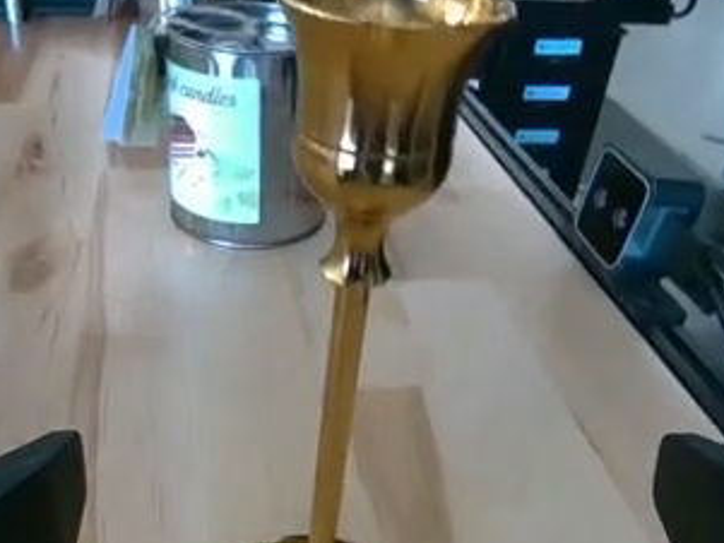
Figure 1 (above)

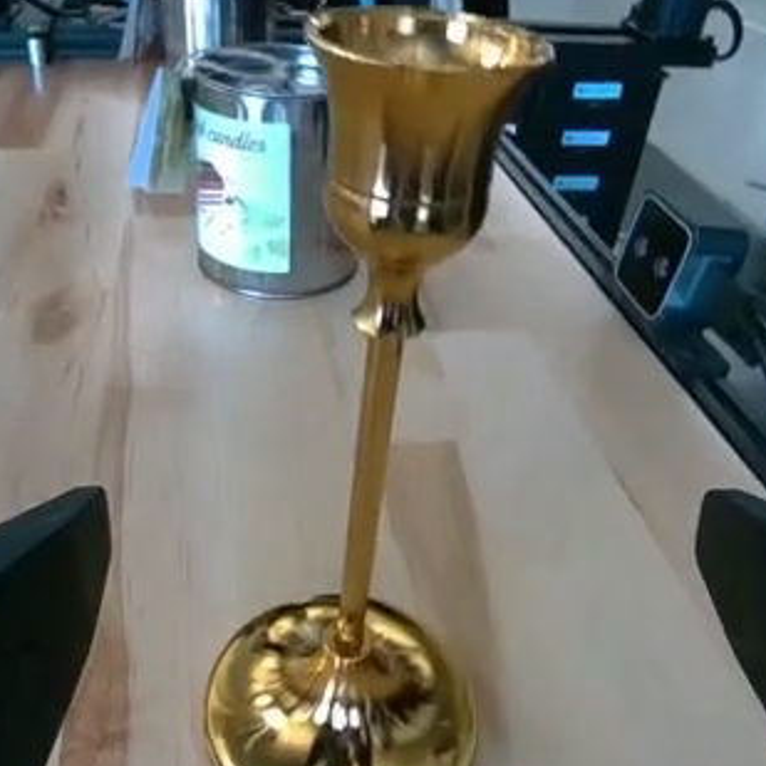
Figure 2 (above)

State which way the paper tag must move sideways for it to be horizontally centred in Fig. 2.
Right
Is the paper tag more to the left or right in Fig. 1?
Left
